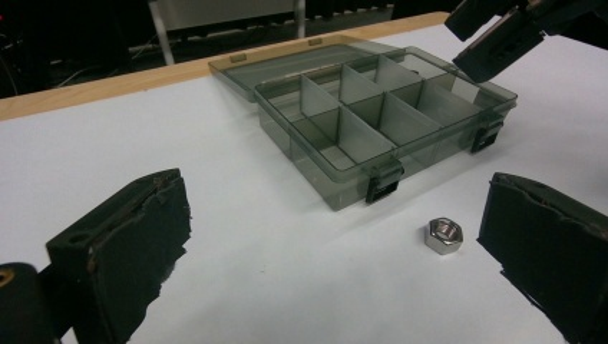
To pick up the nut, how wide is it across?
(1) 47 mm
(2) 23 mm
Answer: (2) 23 mm
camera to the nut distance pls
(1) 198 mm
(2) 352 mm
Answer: (1) 198 mm
